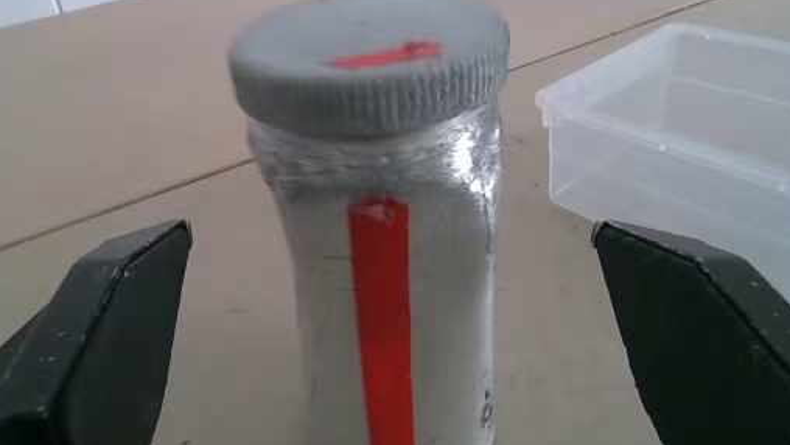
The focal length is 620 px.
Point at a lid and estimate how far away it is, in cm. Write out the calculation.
Position in the image: (358, 63)
Endpoints: (231, 68), (506, 58)
Apparent size = √((506 - 231)² + (68 - 58)²) = 275 px
Physical size ≈ 4.7 cm
Distance = focal length · physical size / apparent size = 620 · 4.7 / 275 = 10.6 cm
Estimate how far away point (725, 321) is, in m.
0.070
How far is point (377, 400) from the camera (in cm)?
13.2
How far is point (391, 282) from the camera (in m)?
0.115
